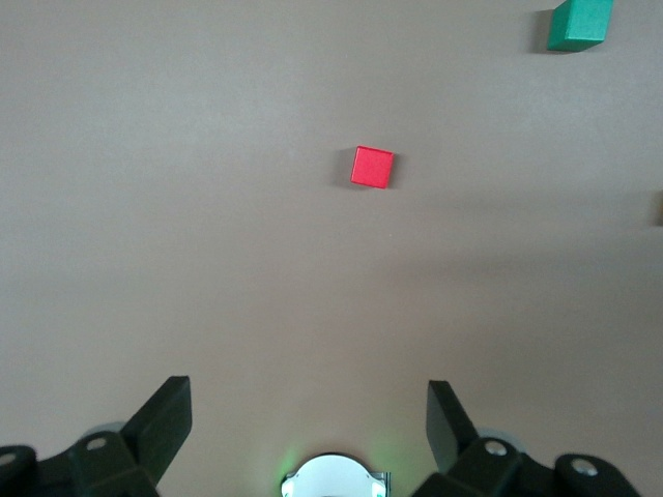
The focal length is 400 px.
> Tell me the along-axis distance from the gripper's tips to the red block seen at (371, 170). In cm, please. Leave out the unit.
40
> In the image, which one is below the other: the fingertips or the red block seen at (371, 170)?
the fingertips
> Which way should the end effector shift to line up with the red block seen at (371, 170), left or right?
right
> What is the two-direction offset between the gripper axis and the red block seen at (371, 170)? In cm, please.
right 6, then up 14
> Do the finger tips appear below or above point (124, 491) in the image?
above
